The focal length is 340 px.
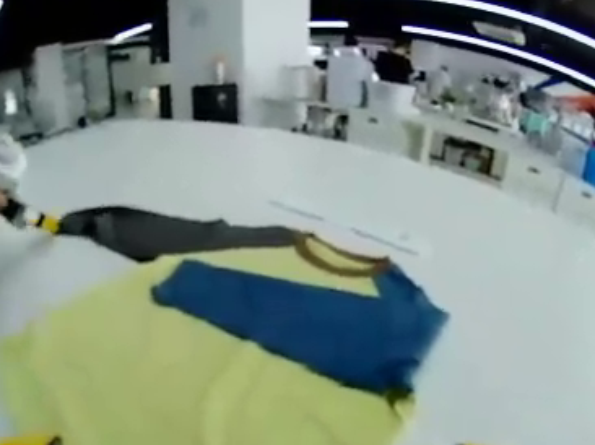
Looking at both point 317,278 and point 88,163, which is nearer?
point 317,278

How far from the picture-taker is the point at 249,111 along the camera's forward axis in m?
2.883

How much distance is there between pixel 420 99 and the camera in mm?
5091

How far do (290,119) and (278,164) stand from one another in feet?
8.375

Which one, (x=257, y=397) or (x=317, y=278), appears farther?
(x=317, y=278)

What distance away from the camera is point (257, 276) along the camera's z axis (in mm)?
400

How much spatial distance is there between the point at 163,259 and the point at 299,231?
0.205m

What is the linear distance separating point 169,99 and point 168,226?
3.208 m

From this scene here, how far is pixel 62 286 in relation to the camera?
360 millimetres

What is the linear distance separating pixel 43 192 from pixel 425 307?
0.860 metres

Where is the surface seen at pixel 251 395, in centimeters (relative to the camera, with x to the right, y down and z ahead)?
(-3.6, 14.1, 25.2)

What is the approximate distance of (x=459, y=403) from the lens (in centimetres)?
25.6

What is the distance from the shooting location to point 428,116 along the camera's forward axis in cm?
274.0

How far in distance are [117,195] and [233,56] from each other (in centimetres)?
248.1

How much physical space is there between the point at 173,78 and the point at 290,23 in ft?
4.169

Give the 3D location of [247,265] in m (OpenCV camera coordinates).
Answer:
(-0.063, 0.055, 0.429)

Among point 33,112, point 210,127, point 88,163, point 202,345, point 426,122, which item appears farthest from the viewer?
point 33,112

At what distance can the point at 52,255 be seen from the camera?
42.5 centimetres

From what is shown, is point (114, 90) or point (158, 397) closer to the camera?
point (158, 397)

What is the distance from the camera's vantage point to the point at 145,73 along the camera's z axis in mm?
5478

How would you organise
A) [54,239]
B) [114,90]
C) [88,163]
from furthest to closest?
[114,90] > [88,163] > [54,239]

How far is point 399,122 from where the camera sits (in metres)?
2.324

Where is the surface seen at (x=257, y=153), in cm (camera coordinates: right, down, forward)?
(-10.9, -20.0, 96.2)
